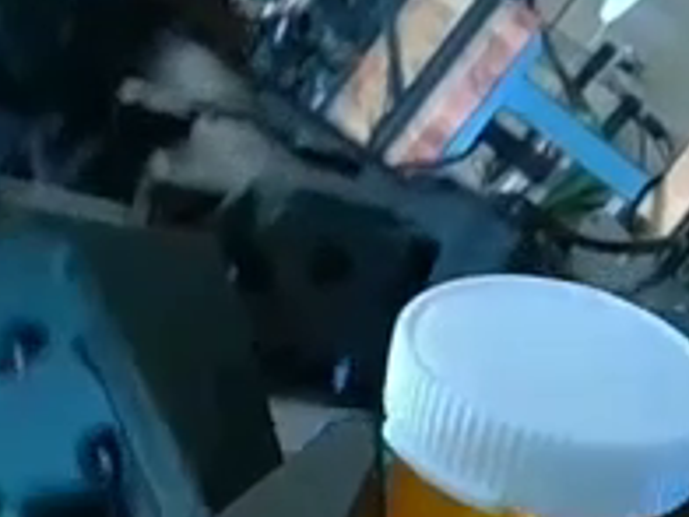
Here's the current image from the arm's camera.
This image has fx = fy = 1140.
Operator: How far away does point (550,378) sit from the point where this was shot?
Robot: 91 millimetres.
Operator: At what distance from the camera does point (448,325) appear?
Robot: 97 millimetres.
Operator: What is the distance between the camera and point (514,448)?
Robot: 85 millimetres.
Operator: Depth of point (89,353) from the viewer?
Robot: 148 millimetres.
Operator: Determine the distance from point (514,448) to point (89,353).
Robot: 78 millimetres.
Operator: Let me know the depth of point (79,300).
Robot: 148 millimetres.
